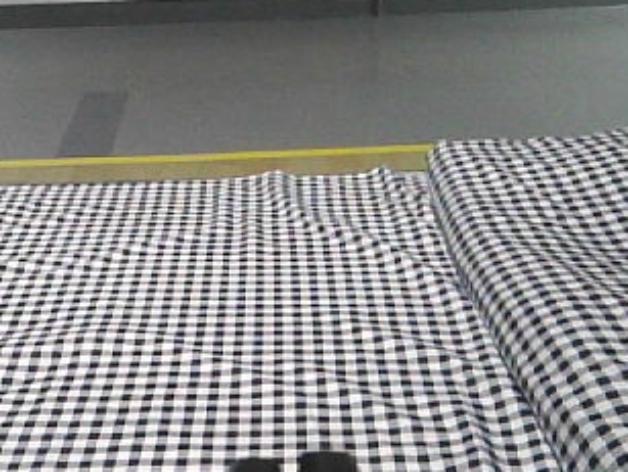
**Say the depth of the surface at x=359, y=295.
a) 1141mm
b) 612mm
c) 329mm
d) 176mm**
a

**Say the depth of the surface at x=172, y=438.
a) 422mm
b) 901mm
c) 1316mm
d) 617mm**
b

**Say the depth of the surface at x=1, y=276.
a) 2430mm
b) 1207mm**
b

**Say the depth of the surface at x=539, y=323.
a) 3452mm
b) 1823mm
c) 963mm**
c

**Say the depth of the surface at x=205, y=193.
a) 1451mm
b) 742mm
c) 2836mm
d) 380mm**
a

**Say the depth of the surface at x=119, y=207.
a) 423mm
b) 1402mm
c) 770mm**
b

